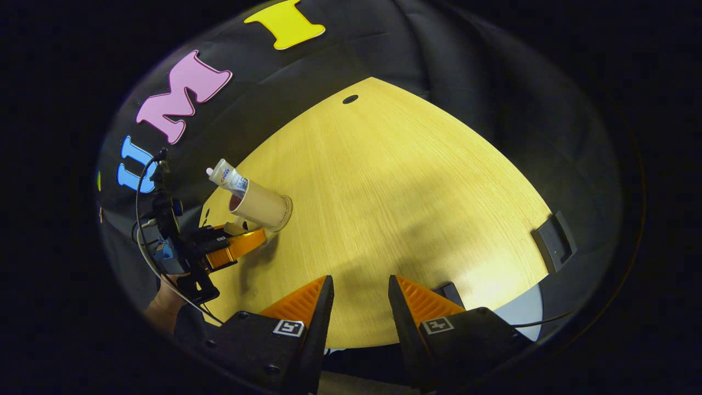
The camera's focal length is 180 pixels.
| the tube at pixel [227, 176] distance from viewpoint | 26cm |
| nearer to lens (the spot at [419, 196] / the cup at pixel [264, 206]) | the spot at [419, 196] |
| nearer of the spot at [344, 246] and the spot at [404, 81] | the spot at [344, 246] |
| greater camera distance (the spot at [457, 306], the spot at [250, 87]) | the spot at [250, 87] |
| depth to the spot at [298, 183] | 37cm |
| est. distance the tube at pixel [227, 176] to the cup at pixel [264, 206] | 10cm |
| Euclidean distance the spot at [250, 87] to the spot at [404, 81] | 53cm |
